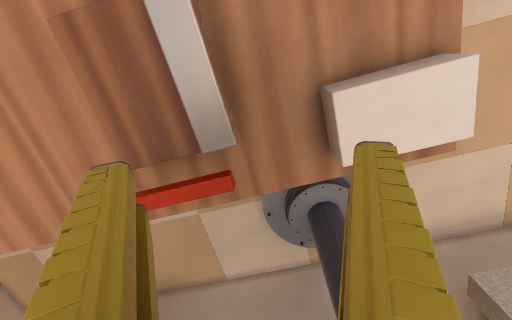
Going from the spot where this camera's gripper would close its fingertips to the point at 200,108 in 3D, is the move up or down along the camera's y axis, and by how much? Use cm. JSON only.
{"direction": "up", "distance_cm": 5.1}

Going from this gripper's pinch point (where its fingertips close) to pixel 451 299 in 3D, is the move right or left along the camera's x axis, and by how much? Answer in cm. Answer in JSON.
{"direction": "right", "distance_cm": 5.2}

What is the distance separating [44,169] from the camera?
32.0 cm

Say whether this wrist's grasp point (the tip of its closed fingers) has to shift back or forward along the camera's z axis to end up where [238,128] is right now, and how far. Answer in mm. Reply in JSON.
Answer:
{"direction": "forward", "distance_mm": 149}

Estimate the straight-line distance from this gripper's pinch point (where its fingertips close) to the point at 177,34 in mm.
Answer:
108

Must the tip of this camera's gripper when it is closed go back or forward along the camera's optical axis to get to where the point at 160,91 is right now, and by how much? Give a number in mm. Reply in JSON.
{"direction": "forward", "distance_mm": 84}

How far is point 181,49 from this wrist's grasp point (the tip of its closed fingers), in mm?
100

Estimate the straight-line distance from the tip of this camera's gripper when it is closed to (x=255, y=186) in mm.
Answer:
181

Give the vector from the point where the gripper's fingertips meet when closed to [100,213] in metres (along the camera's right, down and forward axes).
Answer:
(-0.054, 0.007, -0.051)

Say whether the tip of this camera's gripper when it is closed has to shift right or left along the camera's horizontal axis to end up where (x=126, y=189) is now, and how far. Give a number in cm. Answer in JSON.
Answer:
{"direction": "left", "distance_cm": 5.2}

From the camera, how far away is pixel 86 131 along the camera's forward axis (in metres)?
0.30

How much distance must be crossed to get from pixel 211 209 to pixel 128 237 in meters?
1.17

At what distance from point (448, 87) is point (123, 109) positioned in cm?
30.6

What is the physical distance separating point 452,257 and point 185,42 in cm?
150.8

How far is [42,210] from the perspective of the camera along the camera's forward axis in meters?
0.35

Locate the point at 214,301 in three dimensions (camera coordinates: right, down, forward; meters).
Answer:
(-0.221, 0.753, 1.303)

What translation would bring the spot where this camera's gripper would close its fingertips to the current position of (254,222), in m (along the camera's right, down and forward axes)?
(-0.001, 0.305, 1.104)

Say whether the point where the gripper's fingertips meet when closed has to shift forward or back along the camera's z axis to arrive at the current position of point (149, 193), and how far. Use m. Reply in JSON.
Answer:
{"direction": "forward", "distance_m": 0.071}

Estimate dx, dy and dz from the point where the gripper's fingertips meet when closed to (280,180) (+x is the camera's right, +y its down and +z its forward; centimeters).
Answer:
(3.9, 1.3, 17.6)

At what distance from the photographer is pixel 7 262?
1.38 m
